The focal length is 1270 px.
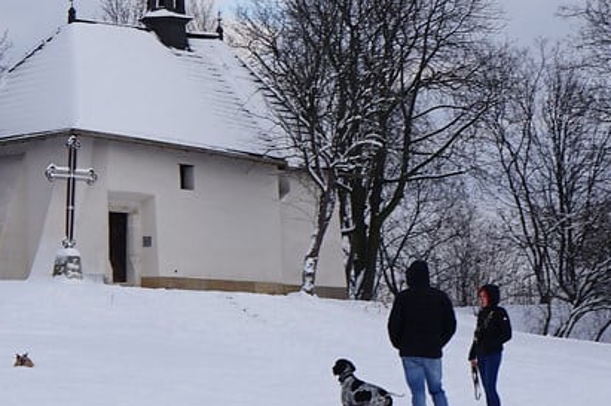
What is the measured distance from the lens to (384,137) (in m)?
36.1

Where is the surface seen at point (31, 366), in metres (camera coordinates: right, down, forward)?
(-3.99, 2.40, 18.50)

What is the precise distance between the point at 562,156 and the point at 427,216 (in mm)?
9332

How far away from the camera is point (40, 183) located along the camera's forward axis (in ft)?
107

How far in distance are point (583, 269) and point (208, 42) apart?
16075 mm

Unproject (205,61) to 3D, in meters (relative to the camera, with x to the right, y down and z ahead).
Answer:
(-3.06, -4.35, 39.06)

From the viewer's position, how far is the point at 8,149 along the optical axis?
1321 inches

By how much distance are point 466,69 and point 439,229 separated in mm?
19892

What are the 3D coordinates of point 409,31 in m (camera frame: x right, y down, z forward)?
(2.93, -4.84, 36.34)

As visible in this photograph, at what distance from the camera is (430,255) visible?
5671 cm

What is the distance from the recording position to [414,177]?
36756mm

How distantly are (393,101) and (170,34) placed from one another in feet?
27.4

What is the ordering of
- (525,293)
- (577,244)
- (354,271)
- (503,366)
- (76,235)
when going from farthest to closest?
1. (525,293)
2. (577,244)
3. (354,271)
4. (76,235)
5. (503,366)

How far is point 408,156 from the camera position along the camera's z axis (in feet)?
124

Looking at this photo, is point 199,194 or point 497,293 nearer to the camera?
point 497,293

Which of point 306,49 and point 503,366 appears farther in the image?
point 306,49

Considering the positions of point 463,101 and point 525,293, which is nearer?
point 463,101

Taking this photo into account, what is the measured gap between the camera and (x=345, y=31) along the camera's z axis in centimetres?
3634

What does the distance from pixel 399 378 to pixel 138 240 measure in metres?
14.0

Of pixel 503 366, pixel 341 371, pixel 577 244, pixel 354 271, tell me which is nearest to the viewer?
pixel 341 371

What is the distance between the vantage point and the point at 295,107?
3475 centimetres

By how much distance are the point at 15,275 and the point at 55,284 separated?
5.50 meters

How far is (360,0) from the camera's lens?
36246 mm
